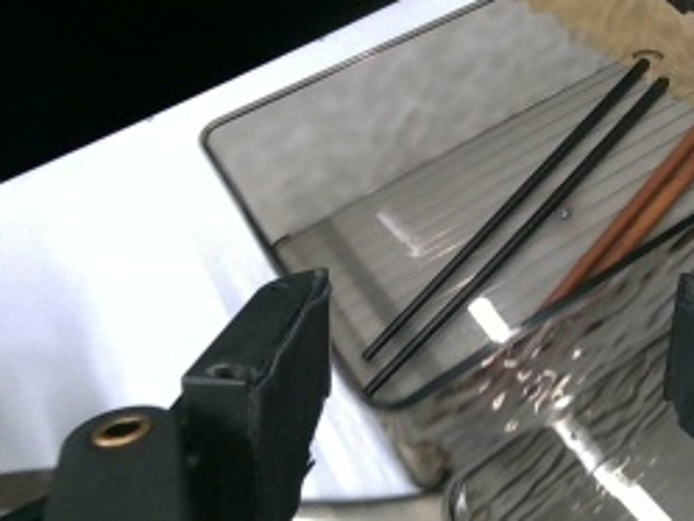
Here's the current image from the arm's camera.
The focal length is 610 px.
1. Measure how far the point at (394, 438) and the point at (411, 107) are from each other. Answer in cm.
Approximately 17.7 cm
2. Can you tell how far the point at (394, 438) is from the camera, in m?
Approximately 0.175 m
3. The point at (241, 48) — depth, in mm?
Approximately 592 mm
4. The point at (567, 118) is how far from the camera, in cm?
Approximately 31.9 cm
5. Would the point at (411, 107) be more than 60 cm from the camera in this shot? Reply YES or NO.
NO
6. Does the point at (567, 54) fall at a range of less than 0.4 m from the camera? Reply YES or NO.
YES
